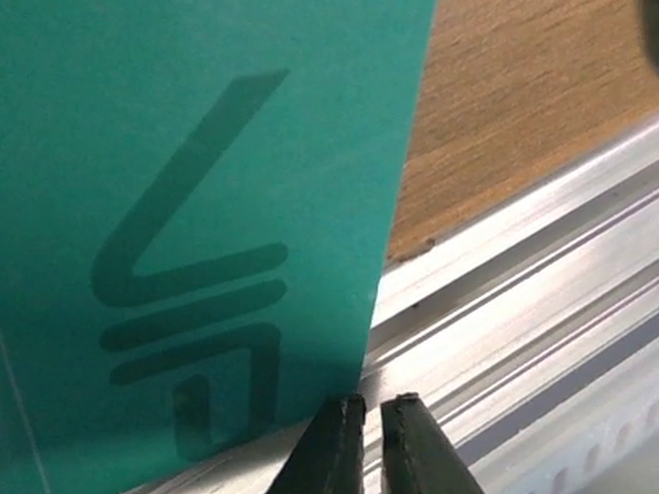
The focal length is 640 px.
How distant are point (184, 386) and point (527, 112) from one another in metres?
0.05

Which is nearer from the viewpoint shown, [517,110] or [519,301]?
[517,110]

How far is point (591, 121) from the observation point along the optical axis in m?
0.08

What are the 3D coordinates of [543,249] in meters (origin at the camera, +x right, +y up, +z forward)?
(0.034, 0.000, 0.099)

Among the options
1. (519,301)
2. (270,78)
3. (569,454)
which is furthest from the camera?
(569,454)

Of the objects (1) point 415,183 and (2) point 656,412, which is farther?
(2) point 656,412

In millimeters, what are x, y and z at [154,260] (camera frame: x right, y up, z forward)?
(-17, -1, 62)

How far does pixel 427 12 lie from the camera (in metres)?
0.06

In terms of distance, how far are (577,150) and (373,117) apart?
0.04 metres

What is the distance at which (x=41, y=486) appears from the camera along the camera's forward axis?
7.6 centimetres

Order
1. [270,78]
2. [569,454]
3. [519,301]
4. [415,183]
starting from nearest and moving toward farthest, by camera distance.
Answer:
[270,78] < [415,183] < [519,301] < [569,454]

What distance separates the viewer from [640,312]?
13.3cm

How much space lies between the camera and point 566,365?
130 millimetres

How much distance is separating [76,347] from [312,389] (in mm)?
36

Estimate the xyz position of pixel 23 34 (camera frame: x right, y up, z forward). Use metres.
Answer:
(-0.021, 0.015, 0.044)

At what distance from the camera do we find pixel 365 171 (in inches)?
2.67

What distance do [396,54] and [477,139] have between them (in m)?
0.02

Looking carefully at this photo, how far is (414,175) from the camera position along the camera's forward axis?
7.4cm

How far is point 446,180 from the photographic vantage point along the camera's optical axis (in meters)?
0.08

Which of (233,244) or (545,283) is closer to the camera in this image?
(233,244)

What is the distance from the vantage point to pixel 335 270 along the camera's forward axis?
76mm

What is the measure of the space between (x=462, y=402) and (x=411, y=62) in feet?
0.24

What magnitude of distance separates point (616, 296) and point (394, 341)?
55 millimetres
